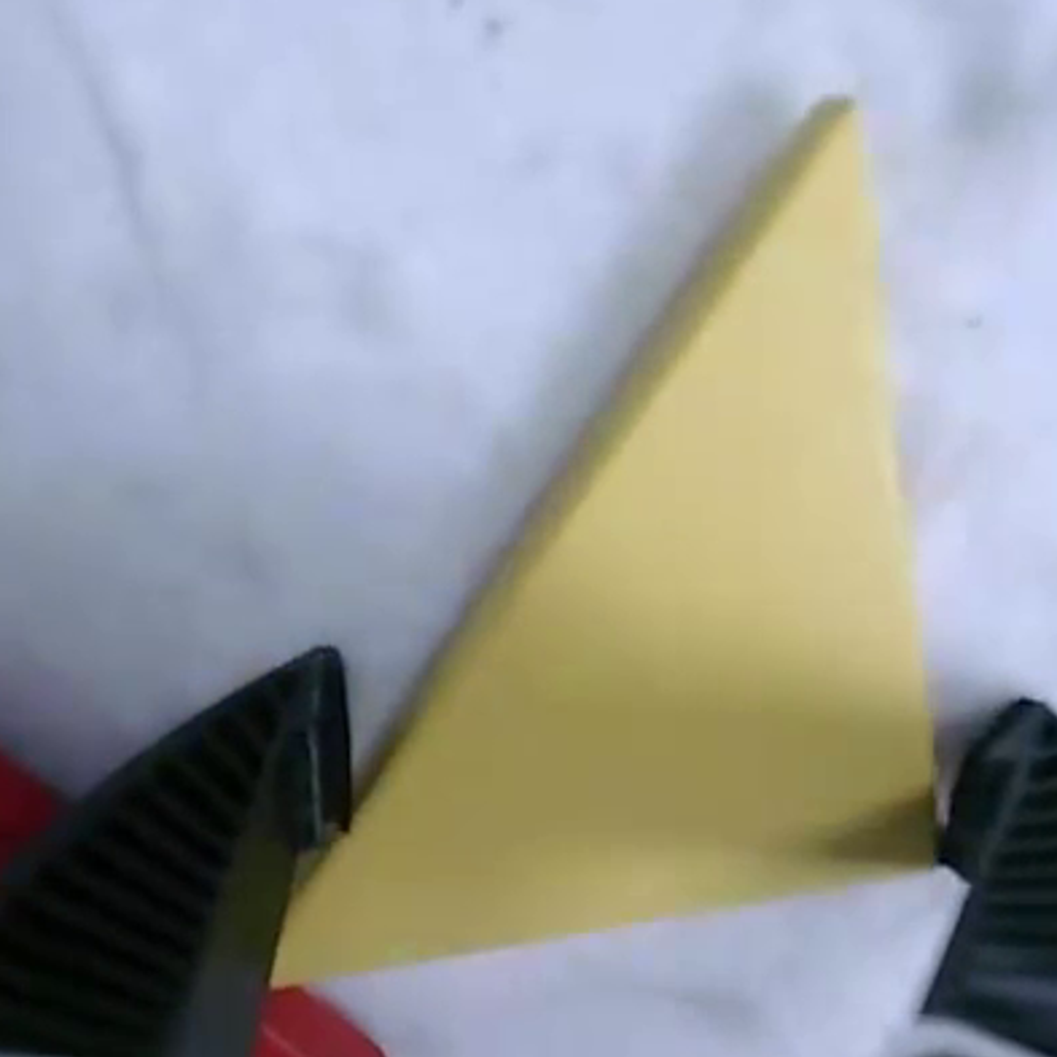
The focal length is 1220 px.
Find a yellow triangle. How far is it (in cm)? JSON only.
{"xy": [671, 722], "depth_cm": 11.2}
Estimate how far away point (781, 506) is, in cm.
10.3
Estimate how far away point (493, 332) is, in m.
0.104
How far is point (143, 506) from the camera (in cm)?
11.3
